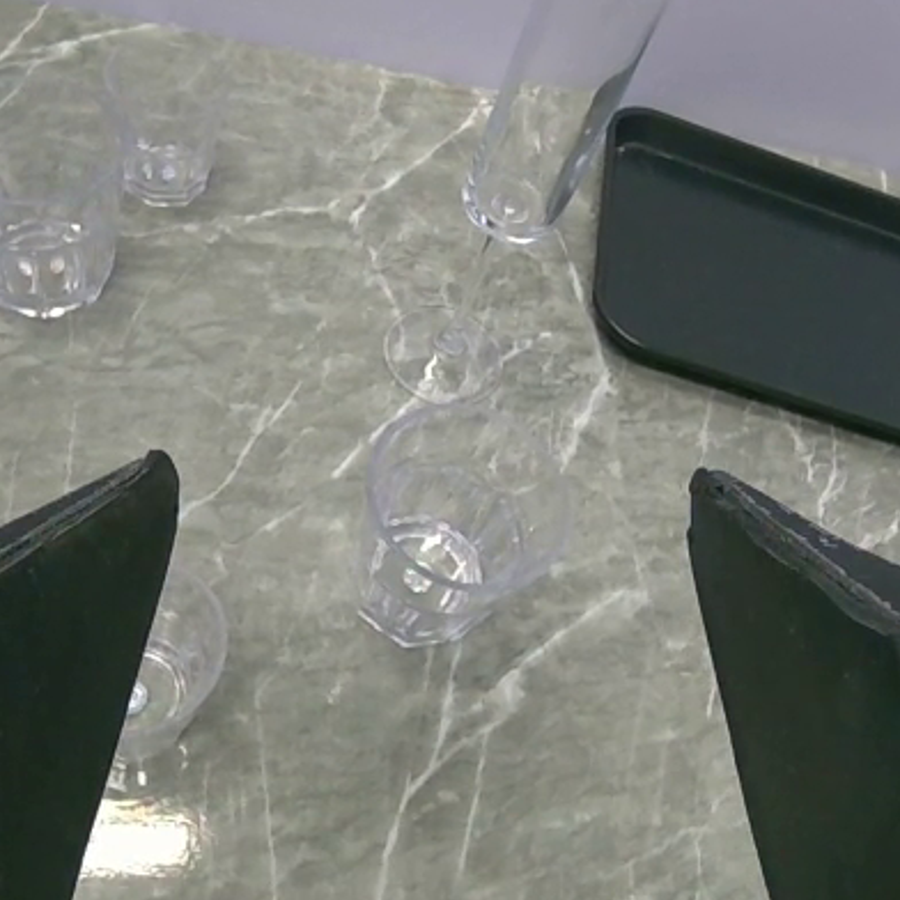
[request] Which direction should the small tumbler at pixel (26, 143) be nudged, left or right, to bring it sideways toward the short tumbler at pixel (464, 487) in the picture?
[reply] right
[request] Pick the item nearer the photo's left edge: the small tumbler at pixel (26, 143) or the short tumbler at pixel (464, 487)?
[reply] the small tumbler
[request] After a quarter turn clockwise of the image, which of the short tumbler at pixel (464, 487) or the small tumbler at pixel (26, 143) lies closer to the right edge?
[reply] the small tumbler
[request] Would the small tumbler at pixel (26, 143) have a smaller row number than the short tumbler at pixel (464, 487) in an image array where row 0 is the top?
[reply] yes
